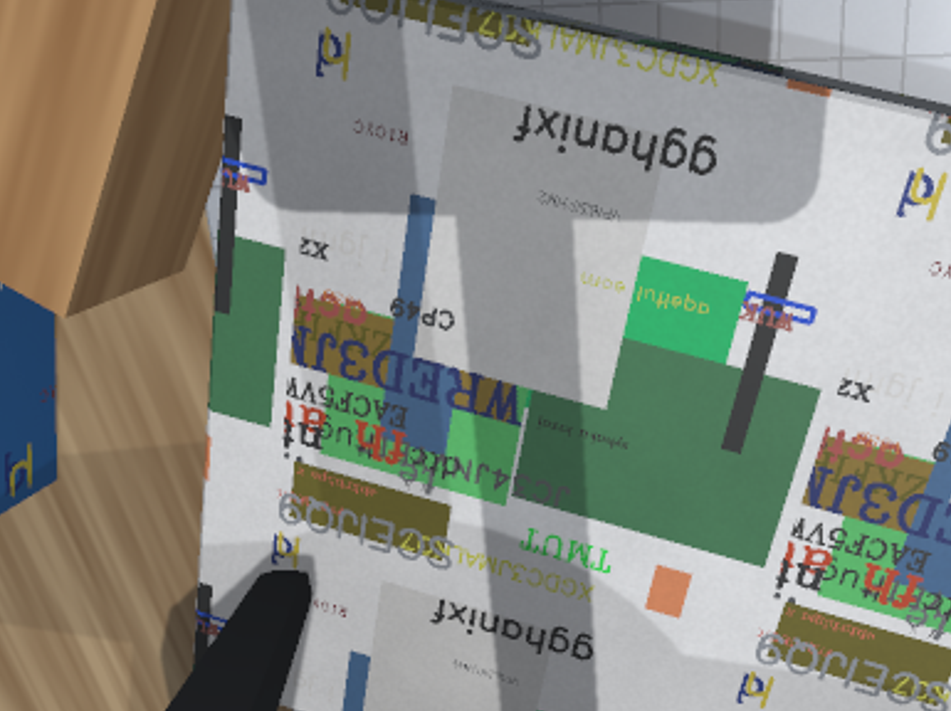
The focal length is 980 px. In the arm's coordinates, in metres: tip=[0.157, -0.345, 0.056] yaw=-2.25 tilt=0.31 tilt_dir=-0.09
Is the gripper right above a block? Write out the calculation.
Block: pixel (90, 30)
Going straight down, the gripper lands at: (683, 514)
Gap right in the picture ≈ -0.078 m
Gap up in the picture ≈ 0.076 m
Picture right, in the arm's axes = (cos(yaw), sin(yaw)) = (cos(-2.25), sin(-2.25)) = (-0.628, -0.778)
Picture up, in the arm's axes = (-sin(yaw), cos(yaw)) = (0.778, -0.628)
Move = gap right · picture right + gap up · picture up = -0.078 · (-0.628, -0.778) + 0.076 · (0.778, -0.628) = (0.108, 0.013) m
Goal = tip + move = (0.157, -0.345) + (0.108, 0.013) = (0.265, -0.332) m
Distance to move = √(0.108² + 0.013²) = 0.109 m
Lined up (within 0.02 m)? 0.109 ≥ 0.02, so no
